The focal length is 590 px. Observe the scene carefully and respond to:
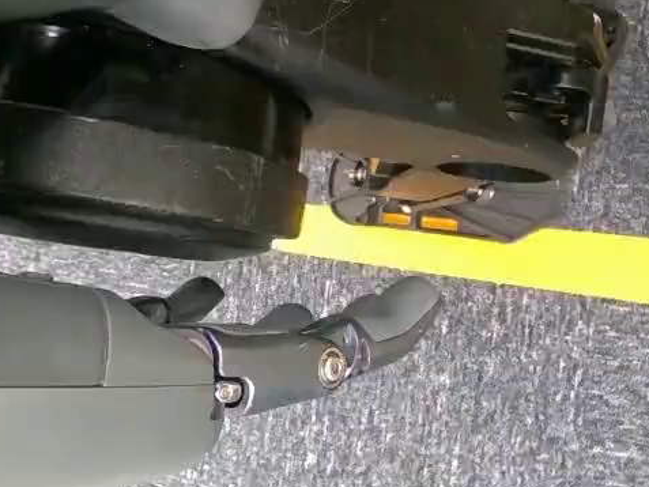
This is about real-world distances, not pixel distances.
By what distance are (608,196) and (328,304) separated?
33.7cm

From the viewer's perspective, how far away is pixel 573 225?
0.646 meters

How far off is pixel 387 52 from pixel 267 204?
0.183ft

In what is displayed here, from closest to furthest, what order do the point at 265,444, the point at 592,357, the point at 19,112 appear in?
the point at 19,112, the point at 592,357, the point at 265,444

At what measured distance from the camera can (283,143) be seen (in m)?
0.161

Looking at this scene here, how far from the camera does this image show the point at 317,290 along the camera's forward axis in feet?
2.481

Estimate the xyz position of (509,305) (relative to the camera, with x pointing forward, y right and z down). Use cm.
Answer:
(66.2, 20.1, 6.8)

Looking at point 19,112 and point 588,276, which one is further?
point 588,276

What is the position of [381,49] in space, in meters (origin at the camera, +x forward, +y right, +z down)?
(0.164, 0.015, -0.054)

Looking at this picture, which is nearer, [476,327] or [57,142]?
[57,142]

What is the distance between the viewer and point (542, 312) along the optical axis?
2.130 ft

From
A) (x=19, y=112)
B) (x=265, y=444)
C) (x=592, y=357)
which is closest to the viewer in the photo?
(x=19, y=112)

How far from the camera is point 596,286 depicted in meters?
0.633

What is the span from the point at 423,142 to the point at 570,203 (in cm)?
49.5

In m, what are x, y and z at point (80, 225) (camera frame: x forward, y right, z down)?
(0.134, -0.057, -0.004)

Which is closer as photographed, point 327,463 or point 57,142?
point 57,142

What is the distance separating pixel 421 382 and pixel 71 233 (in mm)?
603

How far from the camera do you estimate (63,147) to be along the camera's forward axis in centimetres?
12.2

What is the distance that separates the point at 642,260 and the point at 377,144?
0.506m

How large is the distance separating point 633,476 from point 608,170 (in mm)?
309

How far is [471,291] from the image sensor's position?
0.680 m

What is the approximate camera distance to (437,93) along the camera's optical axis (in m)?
0.181

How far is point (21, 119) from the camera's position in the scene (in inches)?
4.72
